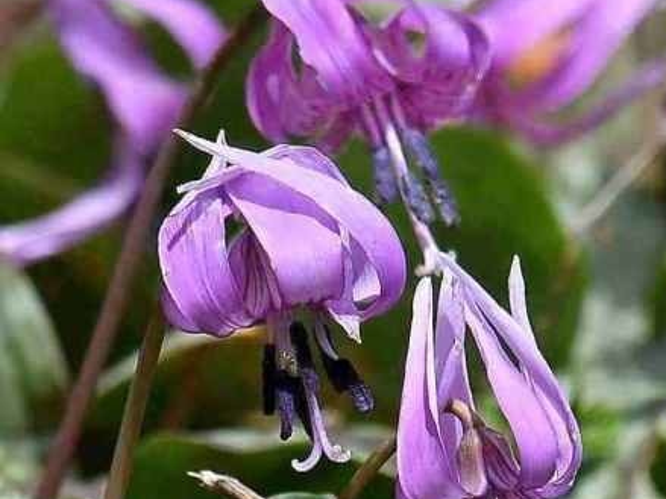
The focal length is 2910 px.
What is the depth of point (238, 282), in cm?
31.9
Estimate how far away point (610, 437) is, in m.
0.483
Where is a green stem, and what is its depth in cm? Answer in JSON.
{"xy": [126, 275], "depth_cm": 37.3}
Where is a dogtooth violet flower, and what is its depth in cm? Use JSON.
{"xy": [282, 272], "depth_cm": 31.4}
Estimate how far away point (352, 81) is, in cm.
35.8
